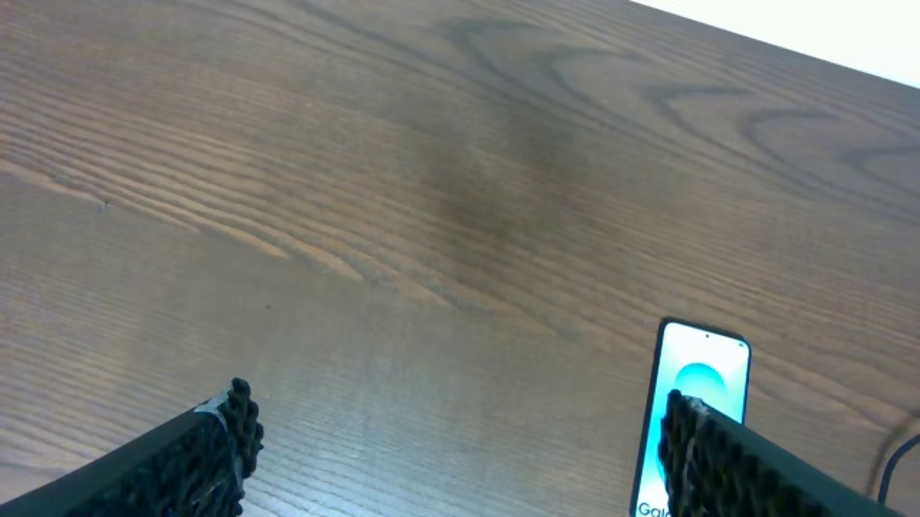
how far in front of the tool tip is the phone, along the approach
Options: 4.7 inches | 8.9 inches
8.9 inches
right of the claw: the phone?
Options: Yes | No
Yes
